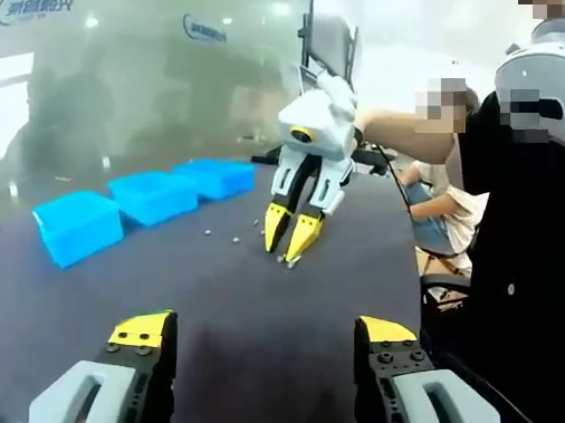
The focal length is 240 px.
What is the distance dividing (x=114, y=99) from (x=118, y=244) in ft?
1.520

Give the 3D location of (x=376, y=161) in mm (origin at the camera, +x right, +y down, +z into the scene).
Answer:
(754, -403, 1761)

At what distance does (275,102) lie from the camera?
1.144m

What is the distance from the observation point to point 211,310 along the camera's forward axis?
0.181m

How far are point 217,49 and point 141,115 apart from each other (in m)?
0.409

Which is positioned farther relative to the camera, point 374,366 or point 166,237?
point 166,237

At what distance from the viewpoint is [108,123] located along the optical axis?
472 mm

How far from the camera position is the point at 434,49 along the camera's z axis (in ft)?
4.928

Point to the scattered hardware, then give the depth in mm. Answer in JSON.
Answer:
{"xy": [236, 239], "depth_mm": 302}

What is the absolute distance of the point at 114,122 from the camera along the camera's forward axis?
1.596ft

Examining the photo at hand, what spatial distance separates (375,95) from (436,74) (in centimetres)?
69.5

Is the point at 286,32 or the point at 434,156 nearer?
the point at 434,156

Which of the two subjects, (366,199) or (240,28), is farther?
(240,28)

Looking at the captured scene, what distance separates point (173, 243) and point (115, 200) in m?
0.196

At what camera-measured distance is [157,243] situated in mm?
276

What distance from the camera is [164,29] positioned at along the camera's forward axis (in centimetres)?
51.0

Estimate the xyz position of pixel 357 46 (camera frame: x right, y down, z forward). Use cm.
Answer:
(46.3, -99.1, 111.7)

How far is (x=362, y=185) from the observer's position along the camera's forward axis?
2.108 ft
